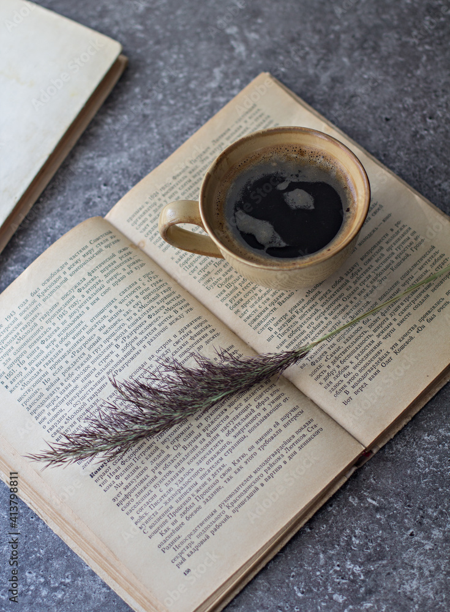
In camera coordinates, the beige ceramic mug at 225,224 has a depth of 36.7 centimetres.
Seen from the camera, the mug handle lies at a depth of 36.6 centimetres.
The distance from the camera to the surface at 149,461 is 36.5 centimetres.
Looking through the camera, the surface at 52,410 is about 37.6 centimetres away.
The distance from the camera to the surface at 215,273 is 39.6 centimetres.
